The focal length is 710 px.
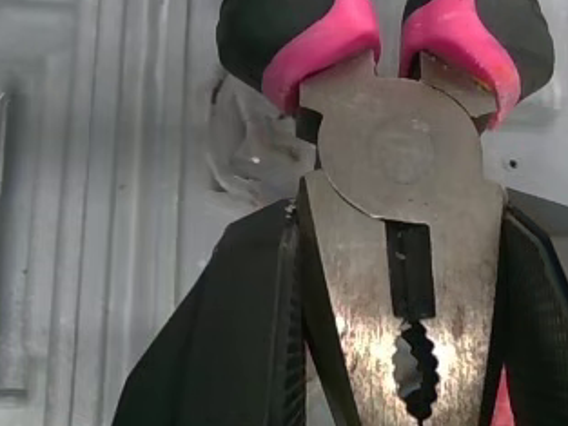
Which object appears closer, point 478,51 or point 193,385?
point 193,385

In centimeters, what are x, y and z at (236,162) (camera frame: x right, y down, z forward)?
(-0.9, -1.0, 13.6)

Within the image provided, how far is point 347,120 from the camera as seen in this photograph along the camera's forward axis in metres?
0.091

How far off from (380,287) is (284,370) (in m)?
0.021

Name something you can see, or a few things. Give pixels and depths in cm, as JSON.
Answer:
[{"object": "pliers", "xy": [398, 151], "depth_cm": 8.9}]

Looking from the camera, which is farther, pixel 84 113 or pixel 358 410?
pixel 84 113

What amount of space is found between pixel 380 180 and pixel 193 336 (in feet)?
0.104

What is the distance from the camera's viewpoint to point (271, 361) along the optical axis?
65 mm

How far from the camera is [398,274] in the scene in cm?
8.3

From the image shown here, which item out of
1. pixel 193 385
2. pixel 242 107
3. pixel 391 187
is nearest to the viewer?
pixel 193 385

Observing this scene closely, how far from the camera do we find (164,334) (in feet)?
0.239

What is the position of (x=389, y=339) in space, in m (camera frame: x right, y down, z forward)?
(0.012, 0.014, 0.081)

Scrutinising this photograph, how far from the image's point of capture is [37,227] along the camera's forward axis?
0.141 m

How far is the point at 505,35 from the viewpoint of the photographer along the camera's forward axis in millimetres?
94

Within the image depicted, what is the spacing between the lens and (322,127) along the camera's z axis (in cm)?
9.1

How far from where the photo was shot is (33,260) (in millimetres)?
140
